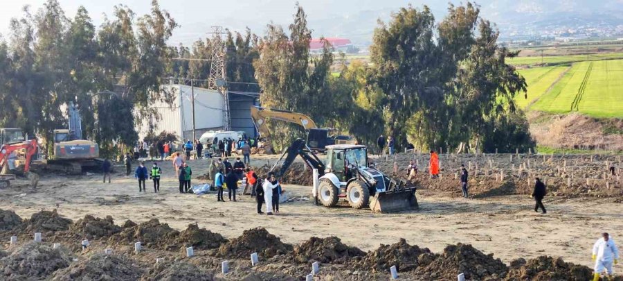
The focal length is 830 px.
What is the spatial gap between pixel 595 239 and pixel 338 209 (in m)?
8.53

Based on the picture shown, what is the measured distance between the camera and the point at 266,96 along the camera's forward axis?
2180 inches

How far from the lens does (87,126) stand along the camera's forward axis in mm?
49156

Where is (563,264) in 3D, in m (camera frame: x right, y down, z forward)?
(4.50, 2.20, 14.80)

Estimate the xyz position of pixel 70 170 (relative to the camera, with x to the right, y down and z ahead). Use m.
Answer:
(-11.13, 1.37, 38.28)

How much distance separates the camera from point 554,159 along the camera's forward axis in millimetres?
35469

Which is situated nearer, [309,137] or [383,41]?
[309,137]

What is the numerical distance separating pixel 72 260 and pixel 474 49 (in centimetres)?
3868

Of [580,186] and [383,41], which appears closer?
[580,186]

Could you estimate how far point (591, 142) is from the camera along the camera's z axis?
195ft

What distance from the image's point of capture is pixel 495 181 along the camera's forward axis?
2891 cm

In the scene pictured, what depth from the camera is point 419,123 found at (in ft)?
180

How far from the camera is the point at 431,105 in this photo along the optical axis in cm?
5347

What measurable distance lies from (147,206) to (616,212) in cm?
1465

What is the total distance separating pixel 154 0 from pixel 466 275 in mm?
42742

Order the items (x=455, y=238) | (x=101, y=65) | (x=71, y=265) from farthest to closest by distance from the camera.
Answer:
(x=101, y=65) → (x=455, y=238) → (x=71, y=265)

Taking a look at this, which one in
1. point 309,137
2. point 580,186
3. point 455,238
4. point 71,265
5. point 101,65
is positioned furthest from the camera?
point 101,65

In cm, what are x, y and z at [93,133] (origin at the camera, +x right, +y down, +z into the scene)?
(-1289, -41, 4912)

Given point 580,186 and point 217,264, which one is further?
point 580,186

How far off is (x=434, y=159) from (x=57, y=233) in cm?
1424

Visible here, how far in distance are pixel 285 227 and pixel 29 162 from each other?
1880 cm

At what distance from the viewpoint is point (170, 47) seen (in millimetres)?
54844

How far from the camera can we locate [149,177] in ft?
117
